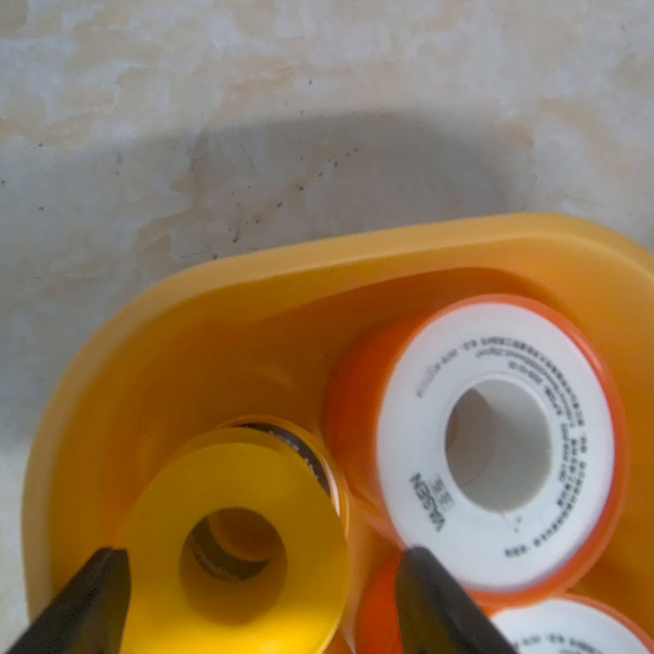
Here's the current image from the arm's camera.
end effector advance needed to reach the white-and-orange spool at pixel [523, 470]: 2.6 centimetres
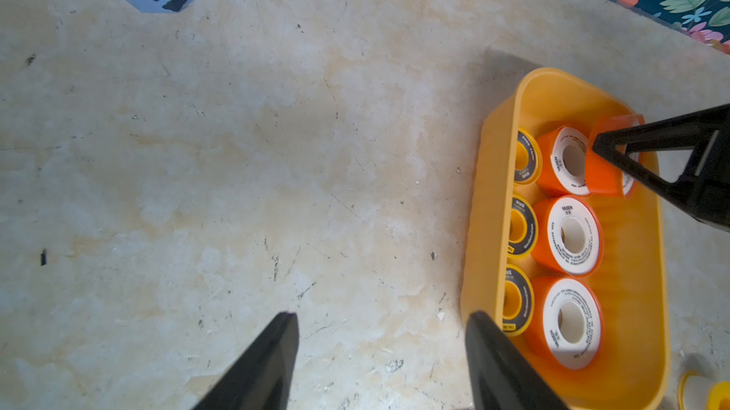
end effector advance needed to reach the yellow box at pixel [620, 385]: 5.8 centimetres
